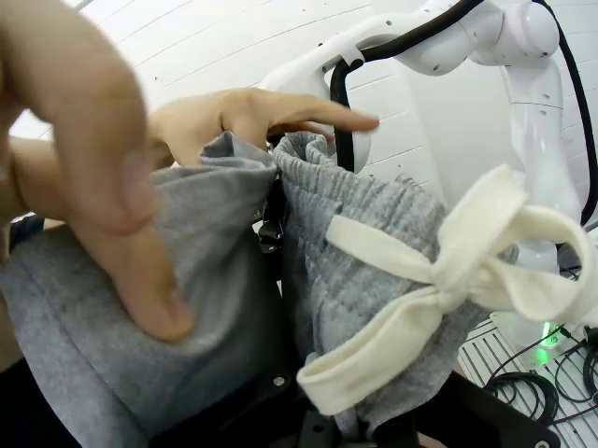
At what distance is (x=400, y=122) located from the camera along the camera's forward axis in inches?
59.15

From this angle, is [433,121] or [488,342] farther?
[433,121]

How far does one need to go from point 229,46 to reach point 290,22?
0.31 meters

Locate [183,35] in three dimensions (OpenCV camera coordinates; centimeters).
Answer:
(-55.3, -93.9, 140.5)

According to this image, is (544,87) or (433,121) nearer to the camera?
(544,87)

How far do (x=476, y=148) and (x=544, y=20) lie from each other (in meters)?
1.21

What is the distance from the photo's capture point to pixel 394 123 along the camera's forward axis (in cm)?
150.6

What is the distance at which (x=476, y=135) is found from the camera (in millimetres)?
1495

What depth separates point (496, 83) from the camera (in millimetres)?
1403

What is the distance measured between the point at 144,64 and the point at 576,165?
240.5 cm

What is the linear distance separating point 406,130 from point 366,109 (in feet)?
0.71

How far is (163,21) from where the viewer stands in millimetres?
1371

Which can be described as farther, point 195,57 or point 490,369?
point 195,57

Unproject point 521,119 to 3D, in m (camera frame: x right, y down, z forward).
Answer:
(0.428, -0.206, 0.521)

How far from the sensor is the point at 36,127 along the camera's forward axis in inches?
60.00

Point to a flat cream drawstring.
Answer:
(448, 281)

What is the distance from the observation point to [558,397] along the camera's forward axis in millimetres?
460

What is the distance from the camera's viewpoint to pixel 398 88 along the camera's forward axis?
4.739 ft
